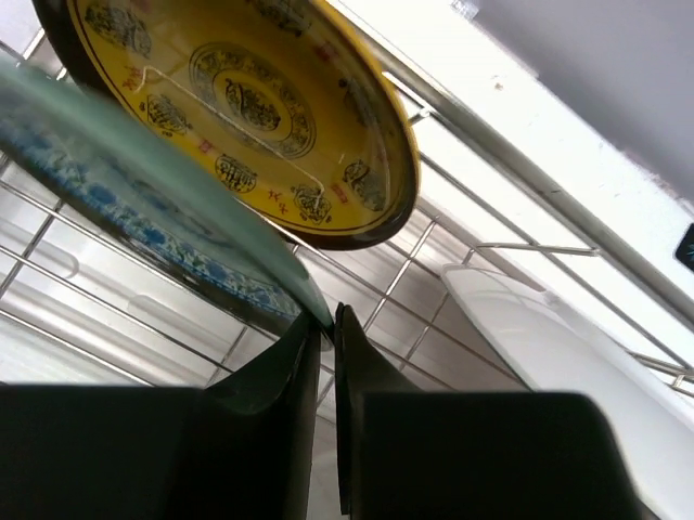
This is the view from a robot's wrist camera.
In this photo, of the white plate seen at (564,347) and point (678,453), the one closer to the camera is point (678,453).
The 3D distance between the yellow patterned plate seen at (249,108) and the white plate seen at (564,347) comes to 143 millimeters.
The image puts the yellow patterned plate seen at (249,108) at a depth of 166 millimeters.
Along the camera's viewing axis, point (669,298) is 172 millimeters out.
